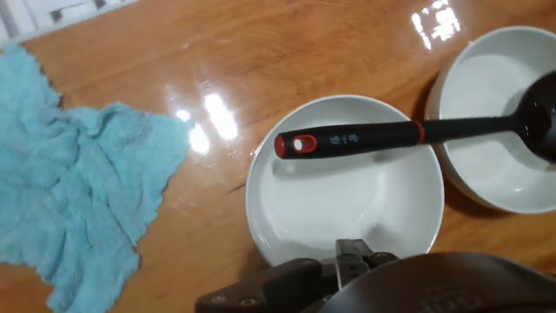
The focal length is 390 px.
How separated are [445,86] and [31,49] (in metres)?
0.409

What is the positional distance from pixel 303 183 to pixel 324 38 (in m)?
0.163

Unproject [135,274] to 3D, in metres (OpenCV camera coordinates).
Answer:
(-0.151, 0.118, 0.400)

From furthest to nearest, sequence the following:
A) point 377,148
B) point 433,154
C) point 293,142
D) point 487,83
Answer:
point 487,83 → point 433,154 → point 377,148 → point 293,142

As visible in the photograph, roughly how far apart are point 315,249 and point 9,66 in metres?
0.359

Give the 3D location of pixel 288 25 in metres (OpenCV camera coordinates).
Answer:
(0.006, -0.146, 0.435)

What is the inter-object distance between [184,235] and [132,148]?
0.340 feet

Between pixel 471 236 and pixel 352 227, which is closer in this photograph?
pixel 352 227

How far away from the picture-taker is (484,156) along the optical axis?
0.442m

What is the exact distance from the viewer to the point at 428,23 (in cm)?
45.8

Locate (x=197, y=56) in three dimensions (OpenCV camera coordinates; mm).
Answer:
(-92, -109, 420)

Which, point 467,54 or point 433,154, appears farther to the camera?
point 467,54

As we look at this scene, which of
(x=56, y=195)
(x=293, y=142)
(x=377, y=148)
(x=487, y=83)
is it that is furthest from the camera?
(x=487, y=83)

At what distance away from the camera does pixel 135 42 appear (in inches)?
16.20

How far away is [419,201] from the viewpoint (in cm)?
38.6

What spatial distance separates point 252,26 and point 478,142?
0.925 feet

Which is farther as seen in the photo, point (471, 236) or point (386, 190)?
point (471, 236)

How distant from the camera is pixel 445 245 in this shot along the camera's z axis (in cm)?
44.9

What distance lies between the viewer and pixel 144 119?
0.396 metres

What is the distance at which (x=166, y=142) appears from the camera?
0.408m

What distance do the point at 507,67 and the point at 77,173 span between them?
46.4cm

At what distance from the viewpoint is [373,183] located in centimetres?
42.8

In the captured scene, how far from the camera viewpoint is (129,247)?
1.299 feet
